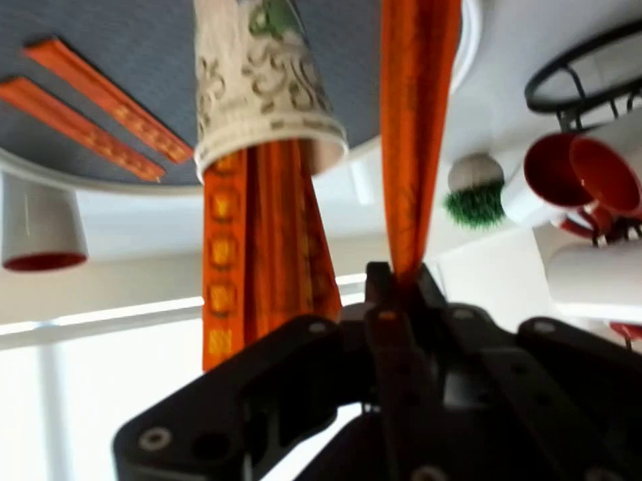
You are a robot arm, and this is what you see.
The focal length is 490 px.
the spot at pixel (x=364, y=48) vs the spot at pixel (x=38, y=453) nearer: the spot at pixel (x=364, y=48)
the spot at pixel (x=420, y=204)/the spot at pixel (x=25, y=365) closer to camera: the spot at pixel (x=420, y=204)
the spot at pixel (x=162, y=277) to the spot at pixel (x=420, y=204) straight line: 103.9 cm
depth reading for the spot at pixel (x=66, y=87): 36.8 cm
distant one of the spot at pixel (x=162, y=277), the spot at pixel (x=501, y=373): the spot at pixel (x=162, y=277)
